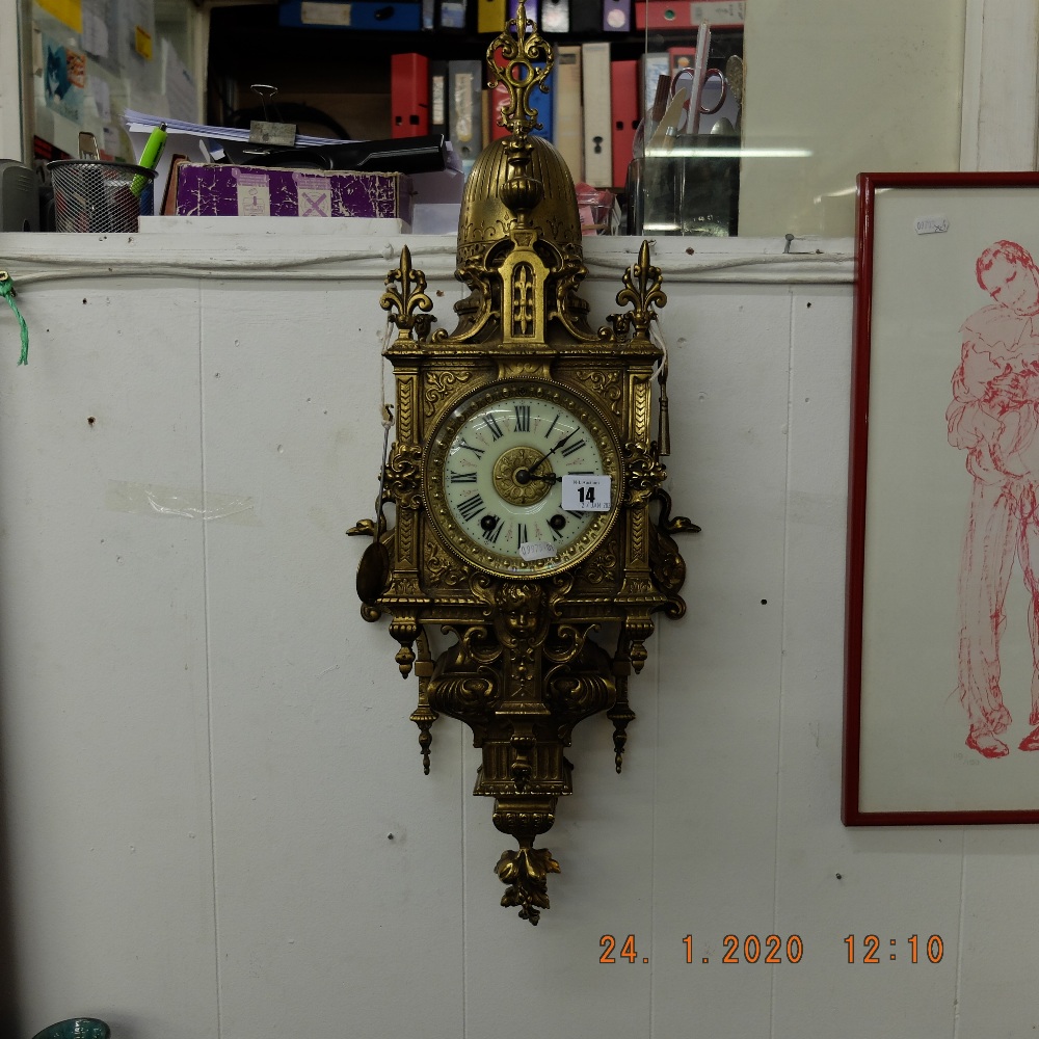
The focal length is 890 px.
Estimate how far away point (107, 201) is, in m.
1.093
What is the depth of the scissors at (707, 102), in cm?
114.5
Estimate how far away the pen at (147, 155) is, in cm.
111.9
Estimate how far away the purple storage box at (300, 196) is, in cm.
111.9
